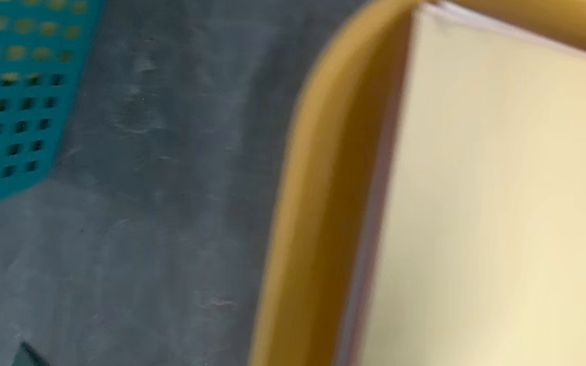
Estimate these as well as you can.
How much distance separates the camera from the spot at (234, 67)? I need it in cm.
22.2

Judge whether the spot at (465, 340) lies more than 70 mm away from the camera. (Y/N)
Y

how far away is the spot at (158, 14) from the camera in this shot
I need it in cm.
23.6

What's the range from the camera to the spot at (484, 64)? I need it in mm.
108

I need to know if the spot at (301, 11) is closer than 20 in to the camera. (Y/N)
Y

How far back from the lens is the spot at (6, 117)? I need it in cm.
21.8

